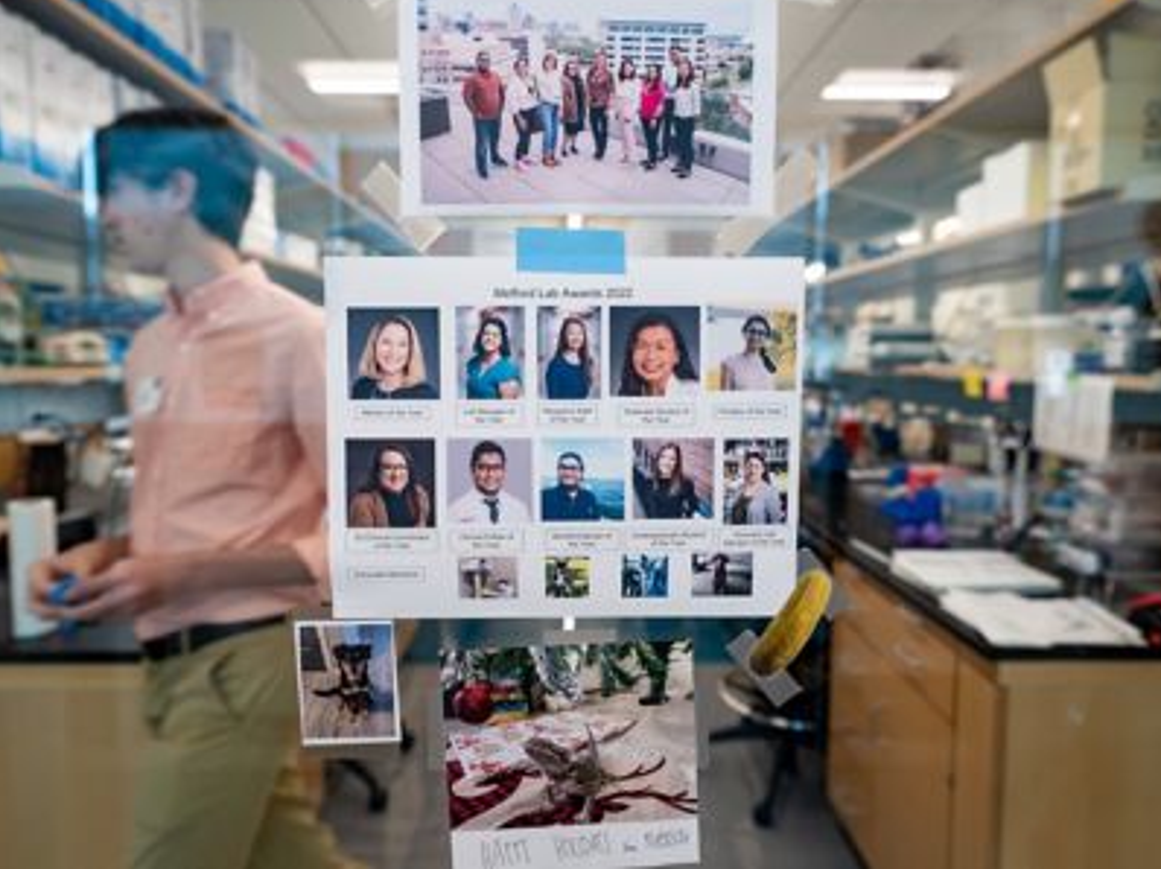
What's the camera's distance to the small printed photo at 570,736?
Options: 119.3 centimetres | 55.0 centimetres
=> 55.0 centimetres
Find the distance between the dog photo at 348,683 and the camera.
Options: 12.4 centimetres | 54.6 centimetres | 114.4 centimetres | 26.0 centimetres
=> 54.6 centimetres
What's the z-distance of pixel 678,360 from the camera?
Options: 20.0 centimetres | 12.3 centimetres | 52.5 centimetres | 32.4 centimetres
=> 52.5 centimetres
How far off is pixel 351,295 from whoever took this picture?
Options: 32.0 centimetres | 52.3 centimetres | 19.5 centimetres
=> 52.3 centimetres
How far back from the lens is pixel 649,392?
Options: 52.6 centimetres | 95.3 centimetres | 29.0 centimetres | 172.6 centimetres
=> 52.6 centimetres
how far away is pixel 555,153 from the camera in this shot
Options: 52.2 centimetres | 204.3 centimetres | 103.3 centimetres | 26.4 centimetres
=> 52.2 centimetres
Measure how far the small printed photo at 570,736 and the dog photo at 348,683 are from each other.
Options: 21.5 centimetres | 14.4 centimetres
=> 14.4 centimetres
